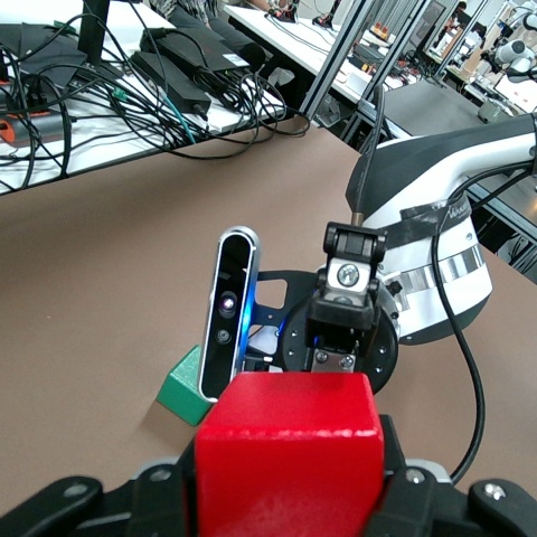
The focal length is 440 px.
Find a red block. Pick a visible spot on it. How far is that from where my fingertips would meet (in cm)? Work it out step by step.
Where the fingertips would meet: at (298, 437), depth ~ 16.4 cm
Red block: at (291, 442), depth ~ 11.4 cm
Ahead = object depth - fingertip depth = 11.4 - 16.4 = -5.0 cm
Right of the fingertips ~ 0.1 cm
Down from the fingertips ~ -1.7 cm
Distance = sqrt(ahead**2 + right**2 + down**2) = sqrt((-5.0)**2 + 0.1**2 + (-1.7)**2) = 5.3 cm
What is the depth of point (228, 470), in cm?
11.3
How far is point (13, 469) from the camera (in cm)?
34.8
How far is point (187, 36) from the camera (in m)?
1.12
